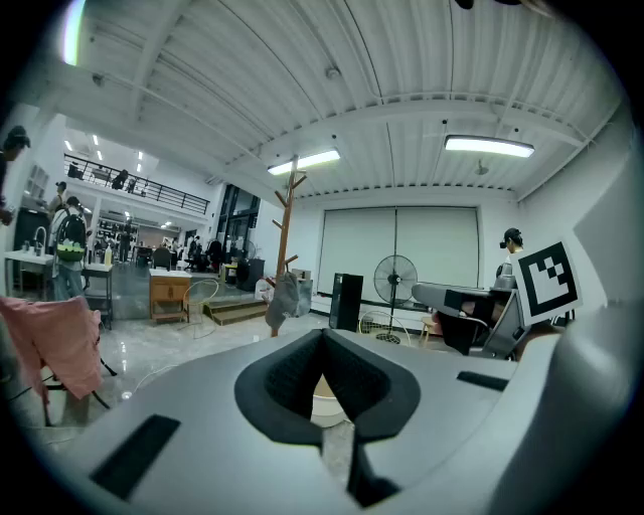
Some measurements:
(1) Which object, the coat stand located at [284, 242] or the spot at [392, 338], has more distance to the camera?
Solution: Given the coat stand located at [284, 242] and the spot at [392, 338], the farther one from the lens is the spot at [392, 338].
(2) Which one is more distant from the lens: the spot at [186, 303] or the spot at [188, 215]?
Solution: Of the two, the spot at [186, 303] and the spot at [188, 215], the farther is the spot at [188, 215].
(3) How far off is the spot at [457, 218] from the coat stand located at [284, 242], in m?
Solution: The coat stand located at [284, 242] and the spot at [457, 218] sit about 3.90 m from each other.
